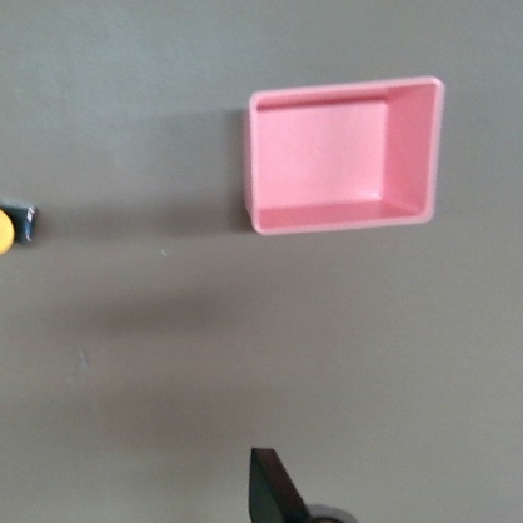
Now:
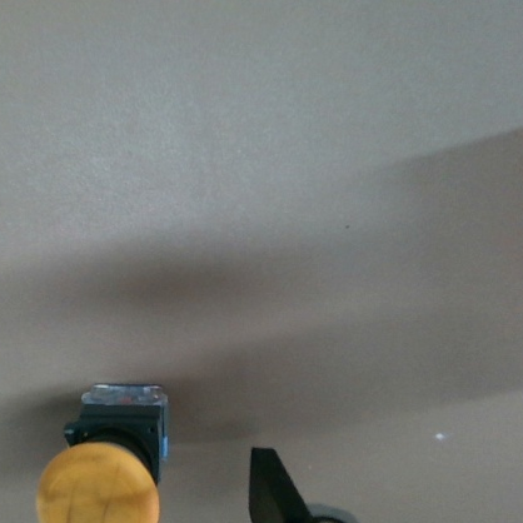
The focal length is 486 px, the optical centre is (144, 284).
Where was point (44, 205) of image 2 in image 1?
out of view
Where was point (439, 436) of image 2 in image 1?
[164, 253]
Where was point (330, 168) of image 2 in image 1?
[126, 113]
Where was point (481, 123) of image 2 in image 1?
[198, 104]
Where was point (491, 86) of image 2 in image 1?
[204, 88]
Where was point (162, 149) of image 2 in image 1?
[46, 89]
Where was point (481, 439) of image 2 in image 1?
[181, 257]
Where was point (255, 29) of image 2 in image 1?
[98, 38]
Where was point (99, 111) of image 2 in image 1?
[17, 65]
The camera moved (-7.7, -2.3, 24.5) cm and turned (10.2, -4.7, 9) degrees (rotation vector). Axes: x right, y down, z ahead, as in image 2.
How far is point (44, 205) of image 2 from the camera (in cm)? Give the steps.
In image 1: out of view, so can't triangulate
Depth by eye ≈ 21.4 cm
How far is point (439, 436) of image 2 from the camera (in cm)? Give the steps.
In image 1: (164, 253)
Lens distortion: small
With the camera's turn undone = (164, 253) rotated by (-10.2, 4.7, -9) degrees = (206, 334)
Disparity in x = 206 - 439 = -233 px
Pixels from centre = 206 - 144 = 62 px
Depth = (focal length · move right - pixels from centre · move ahead) / disparity = (486 · (-7.7) - 62 · 24.5) / (-233) = (-3742.2 - 1519) / (-233) = -5261.2 / (-233) = 22.6 cm
